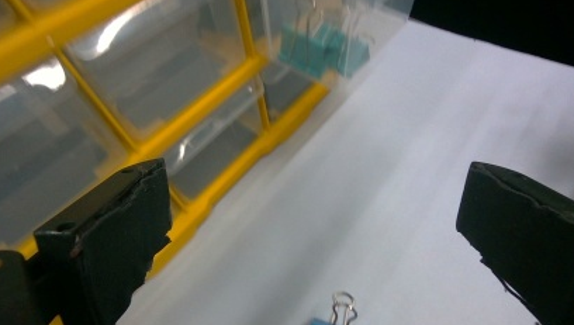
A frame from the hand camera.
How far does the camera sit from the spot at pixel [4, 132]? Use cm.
The camera is 14.2 cm from the spot at pixel [4, 132].
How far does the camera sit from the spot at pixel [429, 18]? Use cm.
The camera is 127.4 cm from the spot at pixel [429, 18].
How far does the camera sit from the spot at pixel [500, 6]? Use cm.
The camera is 106.3 cm from the spot at pixel [500, 6].
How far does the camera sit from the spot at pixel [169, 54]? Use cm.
The camera is 19.9 cm from the spot at pixel [169, 54].
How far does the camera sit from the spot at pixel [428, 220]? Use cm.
The camera is 29.3 cm from the spot at pixel [428, 220].
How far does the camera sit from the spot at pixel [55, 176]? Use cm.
The camera is 17.6 cm from the spot at pixel [55, 176].
